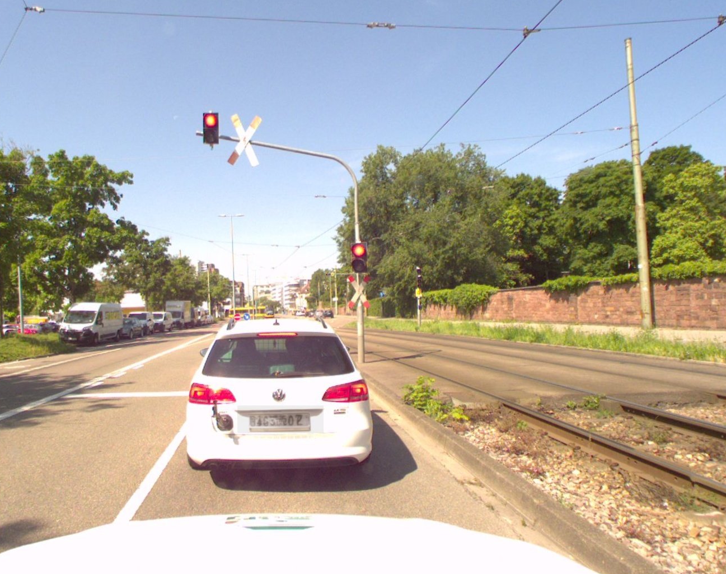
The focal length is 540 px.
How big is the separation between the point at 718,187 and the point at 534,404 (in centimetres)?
8151

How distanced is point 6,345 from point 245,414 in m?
21.8

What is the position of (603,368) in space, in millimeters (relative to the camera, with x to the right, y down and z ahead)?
(4600, 1619, 11854)

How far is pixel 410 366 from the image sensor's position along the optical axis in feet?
42.6

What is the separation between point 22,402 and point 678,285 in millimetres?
21410

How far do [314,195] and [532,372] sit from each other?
12088 mm

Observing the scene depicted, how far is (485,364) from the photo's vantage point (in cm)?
1295

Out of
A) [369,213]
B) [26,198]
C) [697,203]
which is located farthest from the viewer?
[697,203]

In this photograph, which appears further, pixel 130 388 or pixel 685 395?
pixel 130 388

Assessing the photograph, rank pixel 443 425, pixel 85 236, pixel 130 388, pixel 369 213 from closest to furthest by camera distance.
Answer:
pixel 443 425 → pixel 130 388 → pixel 85 236 → pixel 369 213

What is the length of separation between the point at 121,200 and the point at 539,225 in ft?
205

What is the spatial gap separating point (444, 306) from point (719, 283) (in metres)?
28.0

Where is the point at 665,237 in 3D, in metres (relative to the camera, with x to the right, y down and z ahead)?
(36.62, -5.88, 76.74)

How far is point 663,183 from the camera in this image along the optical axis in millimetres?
87953

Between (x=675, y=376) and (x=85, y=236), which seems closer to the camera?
(x=675, y=376)

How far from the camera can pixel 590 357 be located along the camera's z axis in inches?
562

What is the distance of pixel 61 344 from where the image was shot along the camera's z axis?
24.5m

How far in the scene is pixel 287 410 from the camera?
14.6ft

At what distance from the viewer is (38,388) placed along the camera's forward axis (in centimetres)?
1041

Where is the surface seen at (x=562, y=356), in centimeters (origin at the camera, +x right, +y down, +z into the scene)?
(470, 171, 1447)

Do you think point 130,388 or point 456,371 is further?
point 456,371

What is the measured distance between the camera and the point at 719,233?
275ft

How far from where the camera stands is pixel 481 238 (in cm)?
5672
